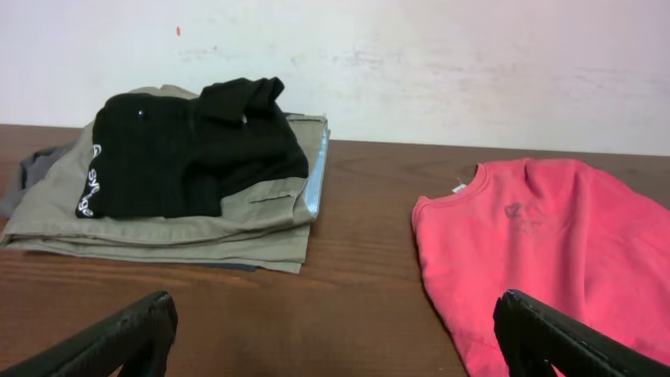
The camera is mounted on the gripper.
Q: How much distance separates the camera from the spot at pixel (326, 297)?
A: Roughly 30.7 centimetres.
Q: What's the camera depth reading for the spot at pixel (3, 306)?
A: About 27.3 centimetres from the camera.
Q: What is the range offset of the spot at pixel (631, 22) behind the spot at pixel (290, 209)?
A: Looks like 20.1 centimetres.
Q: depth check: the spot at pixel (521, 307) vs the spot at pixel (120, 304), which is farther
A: The spot at pixel (120, 304) is the farther one.
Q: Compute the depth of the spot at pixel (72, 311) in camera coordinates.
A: Somewhere near 27.5 centimetres.
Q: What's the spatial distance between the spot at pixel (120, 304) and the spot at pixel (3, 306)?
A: About 8.8 centimetres apart.
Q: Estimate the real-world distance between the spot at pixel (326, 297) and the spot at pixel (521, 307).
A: approx 24.1 centimetres
